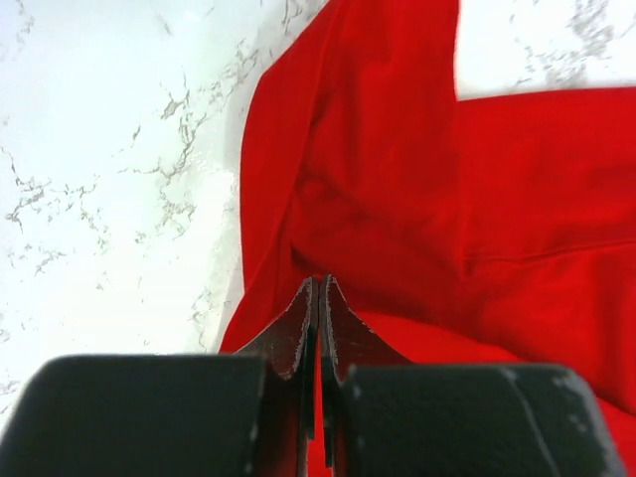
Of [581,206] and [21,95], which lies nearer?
[21,95]

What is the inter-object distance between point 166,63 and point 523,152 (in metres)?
0.198

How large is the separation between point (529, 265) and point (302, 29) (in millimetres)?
183

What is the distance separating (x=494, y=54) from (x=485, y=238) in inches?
4.02

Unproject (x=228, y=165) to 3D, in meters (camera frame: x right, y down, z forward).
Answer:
(-0.051, -0.040, 0.207)

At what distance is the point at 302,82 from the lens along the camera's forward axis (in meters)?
0.179

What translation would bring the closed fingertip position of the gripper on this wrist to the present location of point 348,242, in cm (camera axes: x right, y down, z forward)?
(1.5, -1.7, 6.4)

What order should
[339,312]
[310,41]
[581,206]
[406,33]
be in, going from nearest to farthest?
[339,312] < [310,41] < [406,33] < [581,206]

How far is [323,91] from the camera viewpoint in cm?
19.5

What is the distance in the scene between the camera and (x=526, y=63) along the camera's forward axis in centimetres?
21.6

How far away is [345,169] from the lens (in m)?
0.197

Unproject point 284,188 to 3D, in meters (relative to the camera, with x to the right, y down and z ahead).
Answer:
(-0.019, -0.025, 0.187)

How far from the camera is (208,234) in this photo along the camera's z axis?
0.211 metres

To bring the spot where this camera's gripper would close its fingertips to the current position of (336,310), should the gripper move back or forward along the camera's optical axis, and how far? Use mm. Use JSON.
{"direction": "back", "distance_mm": 43}

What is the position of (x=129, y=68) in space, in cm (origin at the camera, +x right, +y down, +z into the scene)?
(-9.8, -8.7, 19.5)

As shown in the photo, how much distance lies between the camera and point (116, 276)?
210 millimetres

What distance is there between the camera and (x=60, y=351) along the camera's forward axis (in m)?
0.212

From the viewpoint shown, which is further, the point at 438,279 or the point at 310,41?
the point at 438,279

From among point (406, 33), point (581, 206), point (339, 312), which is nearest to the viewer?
point (339, 312)

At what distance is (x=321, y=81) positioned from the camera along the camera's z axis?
0.633 ft

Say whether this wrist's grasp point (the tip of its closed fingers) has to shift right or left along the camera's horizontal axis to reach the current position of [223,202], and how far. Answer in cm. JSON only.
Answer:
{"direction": "left", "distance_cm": 5.2}

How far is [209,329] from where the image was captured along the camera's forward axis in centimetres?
21.9

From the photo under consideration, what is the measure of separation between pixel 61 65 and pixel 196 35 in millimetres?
68

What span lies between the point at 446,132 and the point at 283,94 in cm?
8.9

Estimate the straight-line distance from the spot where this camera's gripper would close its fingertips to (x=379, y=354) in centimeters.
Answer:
7.3

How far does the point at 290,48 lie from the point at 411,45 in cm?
6.4

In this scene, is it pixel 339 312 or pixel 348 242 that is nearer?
pixel 339 312
